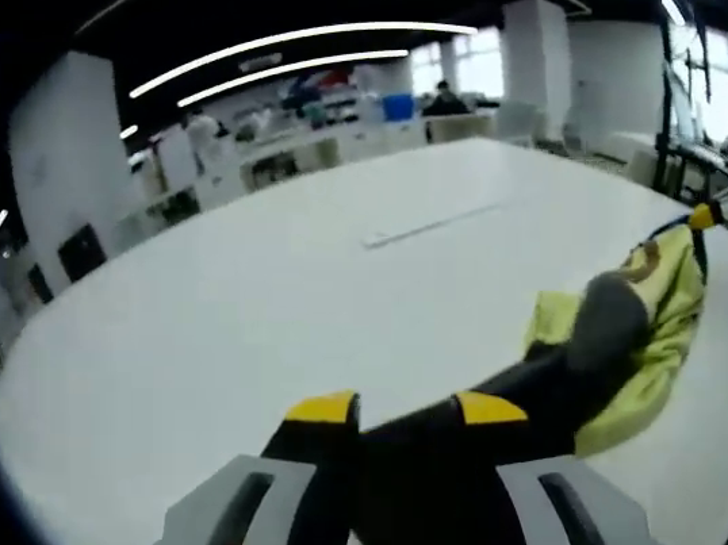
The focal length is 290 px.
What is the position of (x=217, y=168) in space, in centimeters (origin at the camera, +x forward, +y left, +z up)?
(186.7, 112.8, 76.9)

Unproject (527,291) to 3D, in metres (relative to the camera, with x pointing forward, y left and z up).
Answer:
(0.278, -0.177, -0.021)

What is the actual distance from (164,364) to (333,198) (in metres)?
0.502

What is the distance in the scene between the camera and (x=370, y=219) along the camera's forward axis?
1.674 feet

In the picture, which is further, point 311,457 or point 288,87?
point 288,87

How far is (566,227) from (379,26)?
548.1cm

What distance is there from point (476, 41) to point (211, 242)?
5.853 metres

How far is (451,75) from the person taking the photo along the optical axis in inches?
184.93

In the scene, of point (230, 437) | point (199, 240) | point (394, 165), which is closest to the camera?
point (230, 437)

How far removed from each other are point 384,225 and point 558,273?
0.284 meters

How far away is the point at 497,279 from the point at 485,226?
0.140 meters

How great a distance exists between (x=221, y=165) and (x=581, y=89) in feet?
16.282

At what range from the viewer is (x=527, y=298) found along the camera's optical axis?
271 mm

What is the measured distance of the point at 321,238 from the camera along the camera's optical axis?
19.13 inches

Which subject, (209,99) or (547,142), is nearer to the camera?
(547,142)

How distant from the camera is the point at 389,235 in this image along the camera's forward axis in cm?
44.1

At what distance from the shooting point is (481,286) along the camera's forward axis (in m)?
0.305

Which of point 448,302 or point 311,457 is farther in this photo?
point 448,302

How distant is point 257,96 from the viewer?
15.972ft

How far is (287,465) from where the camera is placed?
2.53 inches

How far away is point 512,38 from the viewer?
2851 millimetres

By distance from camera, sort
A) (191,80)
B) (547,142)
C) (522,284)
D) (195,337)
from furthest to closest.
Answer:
(191,80) → (547,142) → (195,337) → (522,284)

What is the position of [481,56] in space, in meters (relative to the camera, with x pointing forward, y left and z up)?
(3.896, -2.012, 4.065)
